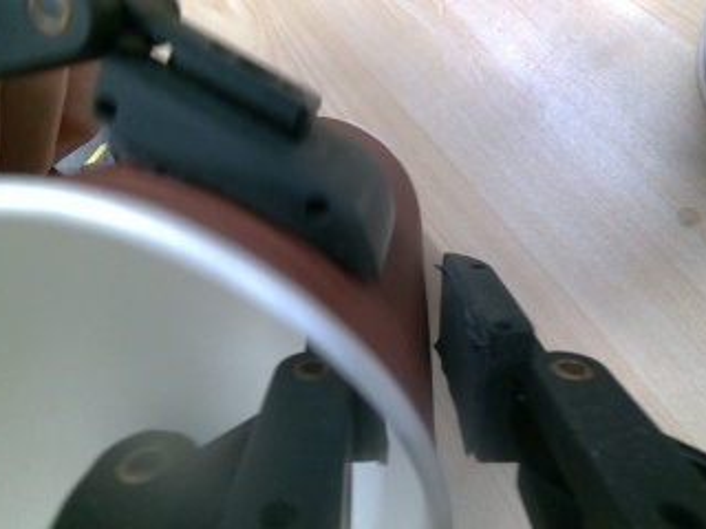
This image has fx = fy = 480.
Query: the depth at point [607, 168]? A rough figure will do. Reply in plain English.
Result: The depth of point [607, 168] is 0.16 m.
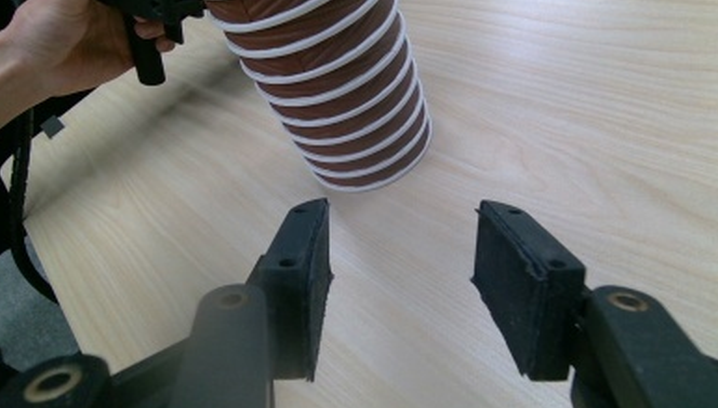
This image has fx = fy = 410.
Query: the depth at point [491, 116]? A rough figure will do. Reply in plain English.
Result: The depth of point [491, 116] is 0.25 m.
